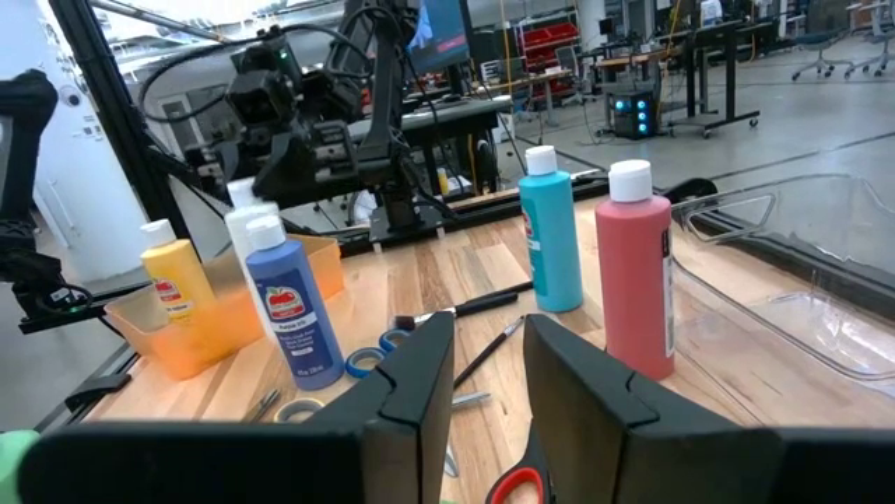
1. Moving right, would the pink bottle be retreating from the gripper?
Yes
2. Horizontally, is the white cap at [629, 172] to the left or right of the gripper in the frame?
Right
